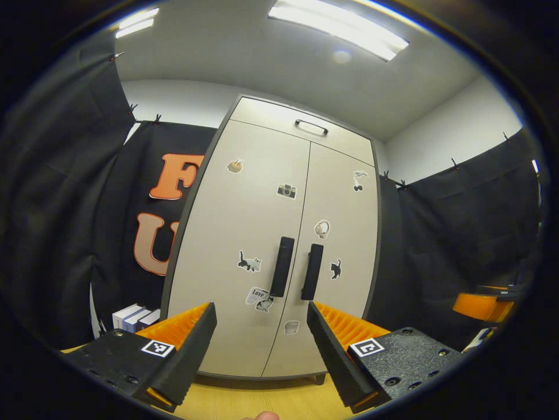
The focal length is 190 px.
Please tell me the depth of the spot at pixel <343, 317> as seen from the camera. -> 10.7 cm
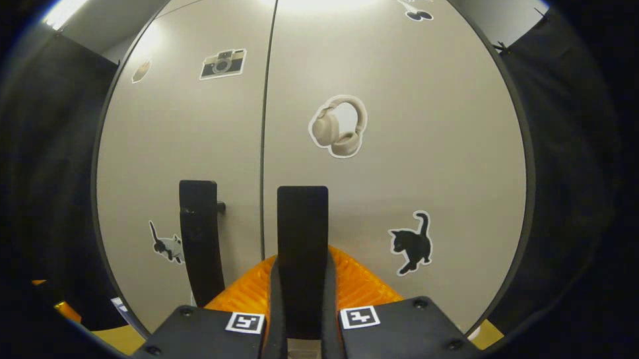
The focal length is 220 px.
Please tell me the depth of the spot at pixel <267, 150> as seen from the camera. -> 15.1 cm
